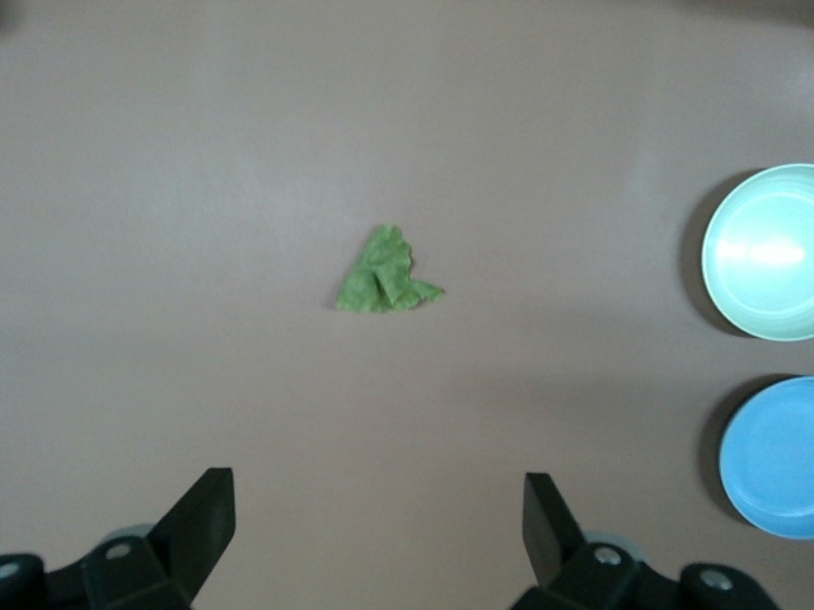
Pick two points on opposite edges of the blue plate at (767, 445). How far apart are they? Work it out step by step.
Real span ≈ 17.2 cm
Edge pixels: (766, 389), (766, 530)
Span in the image = 530 - 389 = 141 px
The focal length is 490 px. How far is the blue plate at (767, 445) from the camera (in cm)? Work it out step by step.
Depth = focal length * real span / span in the image = 490 * 17.2 / 141 = 59.8 cm
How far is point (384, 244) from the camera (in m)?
0.575
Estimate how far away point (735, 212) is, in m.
0.563
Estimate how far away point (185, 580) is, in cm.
11.9
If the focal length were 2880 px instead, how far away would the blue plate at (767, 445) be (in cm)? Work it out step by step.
Depth = focal length * real span / span in the image = 2880 * 17.2 / 141 = 351.3 cm
